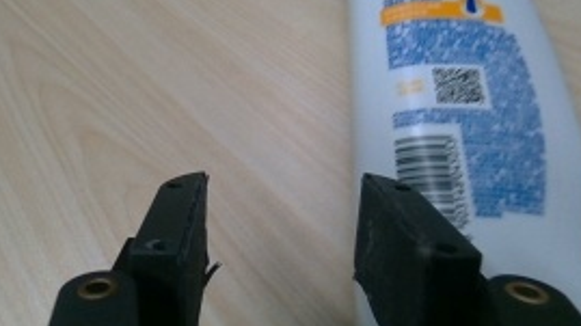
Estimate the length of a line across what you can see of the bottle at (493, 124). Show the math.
Physical size: about 5.8 cm
Edge pixels: (355, 131), (575, 121)
Size in the image = sqrt((575 - 355)^2 + (131 - 121)^2) = 220 px
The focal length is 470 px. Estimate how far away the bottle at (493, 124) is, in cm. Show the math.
Depth = focal length * physical size / size in the image = 470 * 5.8 / 220 = 12.4 cm
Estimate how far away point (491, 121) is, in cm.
11.9
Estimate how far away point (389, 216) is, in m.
0.081
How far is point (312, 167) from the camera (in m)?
0.163
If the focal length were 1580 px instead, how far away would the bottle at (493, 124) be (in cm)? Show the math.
Depth = focal length * physical size / size in the image = 1580 * 5.8 / 220 = 41.7 cm
